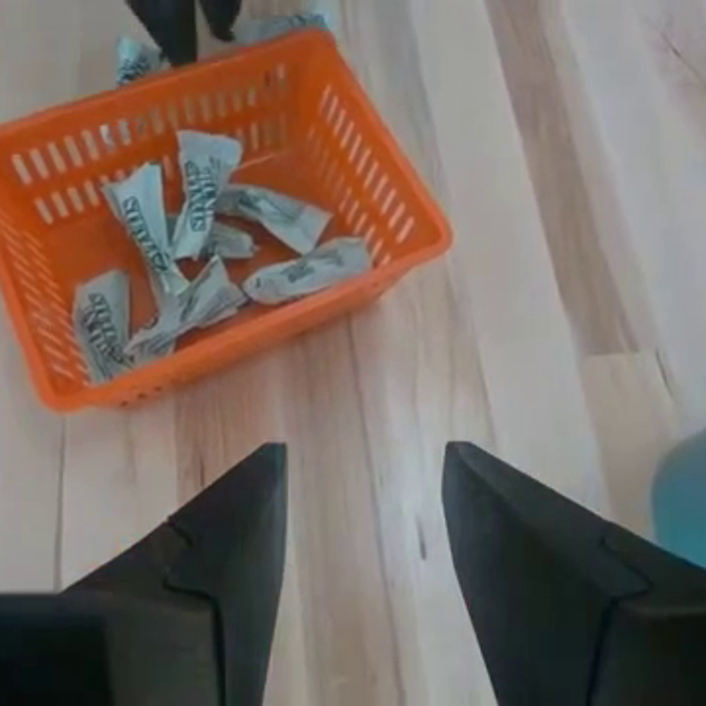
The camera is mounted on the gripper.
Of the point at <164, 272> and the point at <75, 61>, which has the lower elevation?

point at <75, 61>

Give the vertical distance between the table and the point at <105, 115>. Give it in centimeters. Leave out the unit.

5.0

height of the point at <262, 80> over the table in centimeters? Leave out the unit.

4.3

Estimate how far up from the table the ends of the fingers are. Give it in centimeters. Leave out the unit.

14.5

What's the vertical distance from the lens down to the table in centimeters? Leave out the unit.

25.3

